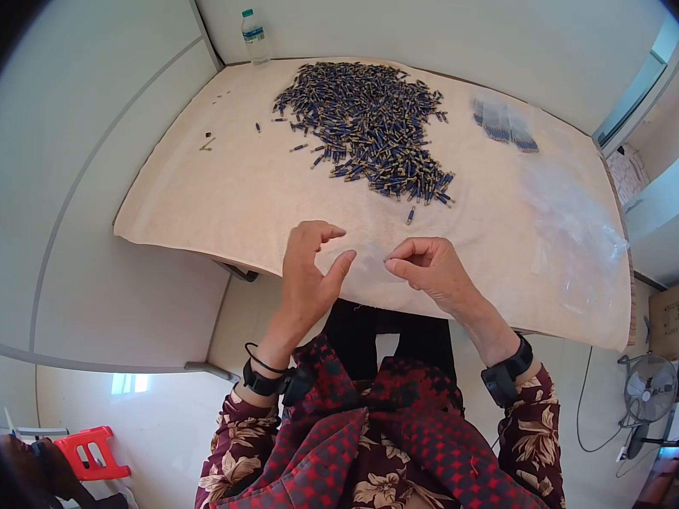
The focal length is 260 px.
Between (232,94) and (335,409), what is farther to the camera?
(232,94)

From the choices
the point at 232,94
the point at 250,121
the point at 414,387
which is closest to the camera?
the point at 414,387

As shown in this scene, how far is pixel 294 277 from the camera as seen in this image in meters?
0.28

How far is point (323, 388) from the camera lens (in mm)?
480

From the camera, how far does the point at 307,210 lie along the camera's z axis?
1.488ft

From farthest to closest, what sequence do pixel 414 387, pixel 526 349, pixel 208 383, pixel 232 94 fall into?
1. pixel 208 383
2. pixel 232 94
3. pixel 414 387
4. pixel 526 349

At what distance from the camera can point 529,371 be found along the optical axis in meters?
0.25

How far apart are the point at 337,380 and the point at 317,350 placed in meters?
0.10

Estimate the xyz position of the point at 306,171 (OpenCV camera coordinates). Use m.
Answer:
(-0.064, -0.159, 0.485)

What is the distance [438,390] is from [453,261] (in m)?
0.34

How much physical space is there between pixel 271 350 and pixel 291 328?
1.77 inches

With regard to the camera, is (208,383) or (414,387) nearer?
(414,387)

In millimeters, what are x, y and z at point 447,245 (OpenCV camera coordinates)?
(128, -11, 294)

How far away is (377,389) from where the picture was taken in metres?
0.44

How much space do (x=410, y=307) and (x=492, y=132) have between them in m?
0.48

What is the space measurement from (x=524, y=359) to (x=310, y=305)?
11.10 inches

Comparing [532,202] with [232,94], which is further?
[232,94]

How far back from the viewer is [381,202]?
44.8 centimetres

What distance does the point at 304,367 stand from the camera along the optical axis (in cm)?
51.9

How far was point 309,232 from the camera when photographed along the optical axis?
0.972 feet

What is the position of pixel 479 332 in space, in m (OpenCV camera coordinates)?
(0.170, 0.095, 0.275)

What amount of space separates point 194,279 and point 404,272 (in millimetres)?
1094

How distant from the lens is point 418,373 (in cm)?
46.8
